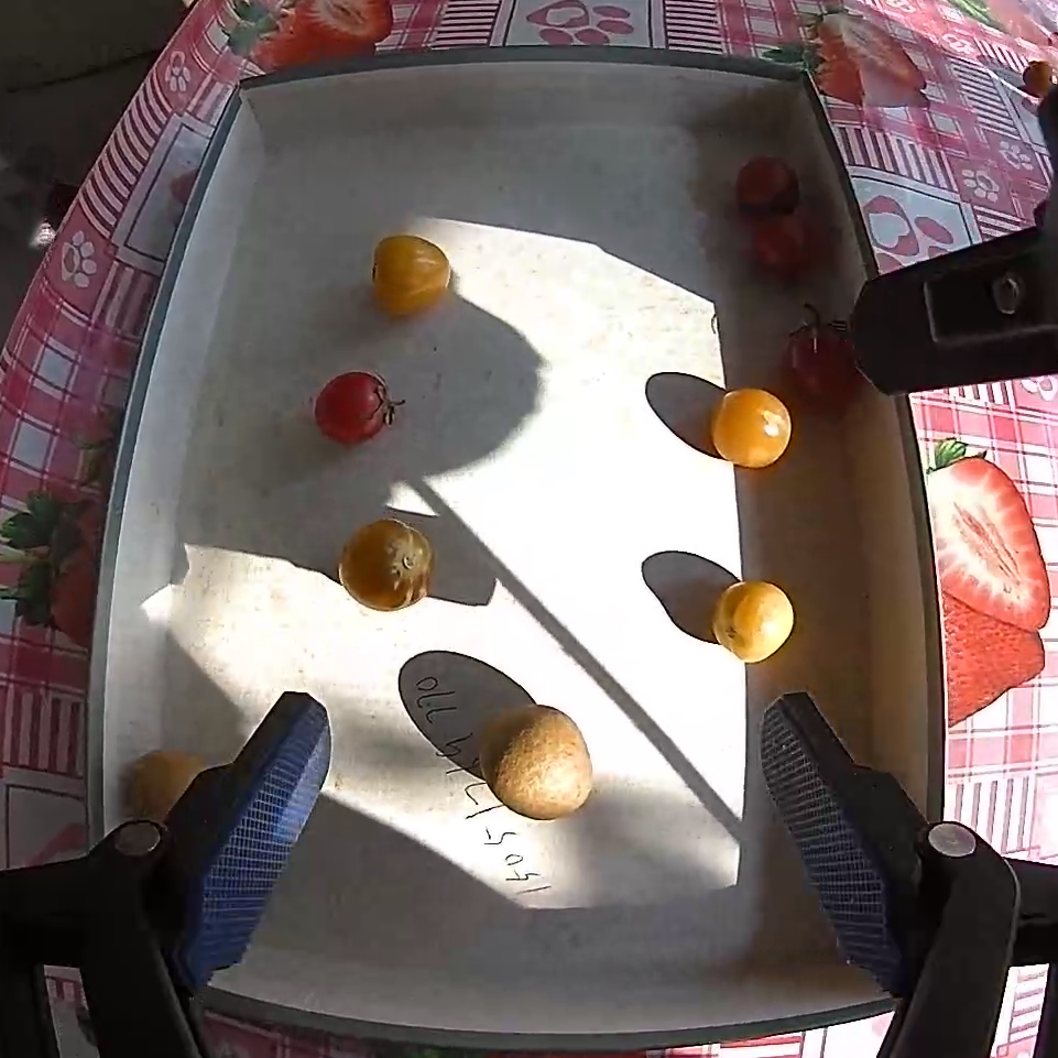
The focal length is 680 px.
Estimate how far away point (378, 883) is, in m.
0.160
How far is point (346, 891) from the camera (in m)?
0.159
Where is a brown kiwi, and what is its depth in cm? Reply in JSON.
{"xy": [536, 763], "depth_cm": 14.4}
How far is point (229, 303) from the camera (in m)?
0.210
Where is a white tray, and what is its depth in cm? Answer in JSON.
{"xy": [537, 1006], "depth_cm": 14.0}
